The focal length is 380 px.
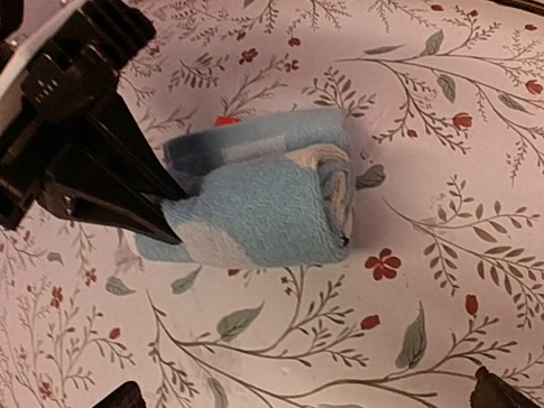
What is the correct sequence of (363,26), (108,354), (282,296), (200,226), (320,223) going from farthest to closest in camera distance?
(363,26), (108,354), (282,296), (200,226), (320,223)

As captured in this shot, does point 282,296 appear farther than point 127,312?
No

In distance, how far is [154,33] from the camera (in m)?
0.109

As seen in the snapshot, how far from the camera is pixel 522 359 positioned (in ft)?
0.441

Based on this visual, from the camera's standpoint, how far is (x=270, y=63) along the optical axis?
274 mm

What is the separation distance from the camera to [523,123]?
17.6cm

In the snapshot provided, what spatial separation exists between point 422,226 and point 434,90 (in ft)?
0.287

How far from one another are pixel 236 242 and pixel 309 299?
0.052m

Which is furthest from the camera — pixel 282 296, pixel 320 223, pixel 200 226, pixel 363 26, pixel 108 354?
pixel 363 26

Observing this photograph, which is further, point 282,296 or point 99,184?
point 282,296

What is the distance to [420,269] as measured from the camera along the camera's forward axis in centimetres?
17.2

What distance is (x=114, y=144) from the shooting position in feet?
0.563

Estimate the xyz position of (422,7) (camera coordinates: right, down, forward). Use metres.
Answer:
(0.107, -0.145, 0.239)

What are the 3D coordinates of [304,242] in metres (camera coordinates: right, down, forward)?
(0.013, 0.016, 0.155)

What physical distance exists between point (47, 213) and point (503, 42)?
40.2 centimetres

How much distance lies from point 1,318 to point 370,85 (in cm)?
38.7

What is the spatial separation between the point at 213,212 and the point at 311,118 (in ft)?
0.265

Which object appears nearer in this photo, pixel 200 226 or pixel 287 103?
pixel 200 226

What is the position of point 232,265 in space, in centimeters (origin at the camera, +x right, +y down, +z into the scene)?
(-1.9, 2.9, 18.1)

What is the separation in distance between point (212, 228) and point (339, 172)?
6.1 cm

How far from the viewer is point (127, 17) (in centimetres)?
10.1

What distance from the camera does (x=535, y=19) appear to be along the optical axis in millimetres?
196

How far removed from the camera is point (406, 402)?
0.490 ft
